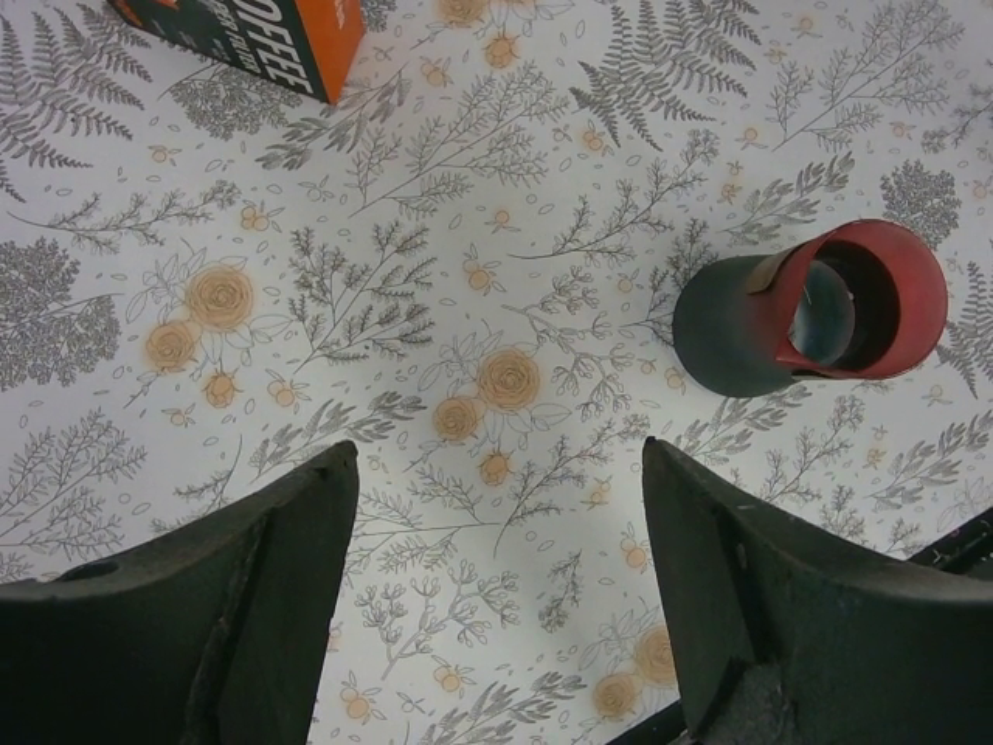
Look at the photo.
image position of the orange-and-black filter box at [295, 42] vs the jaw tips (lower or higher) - higher
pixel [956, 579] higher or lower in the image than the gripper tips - lower
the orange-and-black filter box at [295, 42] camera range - 31.2 cm
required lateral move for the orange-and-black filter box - left
